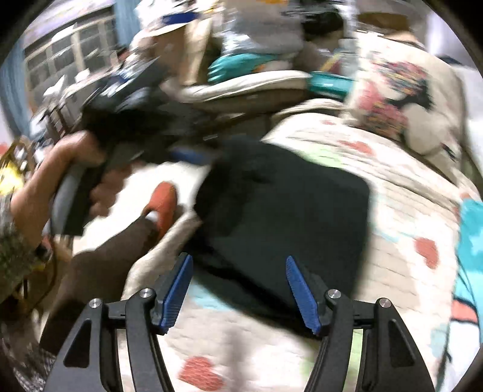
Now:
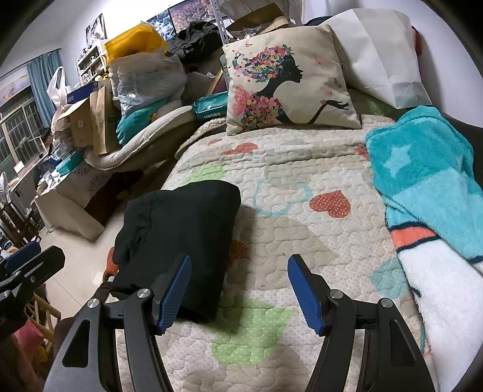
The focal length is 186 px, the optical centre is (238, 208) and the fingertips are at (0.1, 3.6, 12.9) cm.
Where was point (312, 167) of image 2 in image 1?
[420, 205]
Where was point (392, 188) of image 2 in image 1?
[468, 263]
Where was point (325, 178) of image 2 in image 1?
[428, 223]
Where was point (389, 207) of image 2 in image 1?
[460, 279]
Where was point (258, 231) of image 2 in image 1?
[372, 249]
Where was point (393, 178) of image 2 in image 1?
[473, 256]
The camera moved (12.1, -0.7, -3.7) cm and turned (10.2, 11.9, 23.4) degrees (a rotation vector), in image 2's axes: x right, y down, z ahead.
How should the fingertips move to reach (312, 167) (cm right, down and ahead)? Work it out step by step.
Match in image 1: (420, 205)
Lens distortion: too large to triangulate
Depth: about 32.1 cm
Right of the camera: about 13.7 cm
Down from the camera: about -7.5 cm
Offset = (right, down, depth) - fingertips = (13.7, -7.5, 32.1) - (0.1, 3.6, 12.9) = (13.6, -11.1, 19.2) cm
Between the fingers? no
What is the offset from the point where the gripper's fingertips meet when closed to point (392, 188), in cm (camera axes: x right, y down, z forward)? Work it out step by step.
Match in image 1: (468, 263)
Lens distortion: too large to triangulate
Depth: about 19.6 cm
Right of the camera: about 21.8 cm
Down from the camera: about -2.7 cm
Offset = (right, down, depth) - fingertips = (21.8, -2.7, 19.6) - (0.1, 3.6, 12.9) = (21.7, -6.3, 6.7) cm
Between the fingers? no
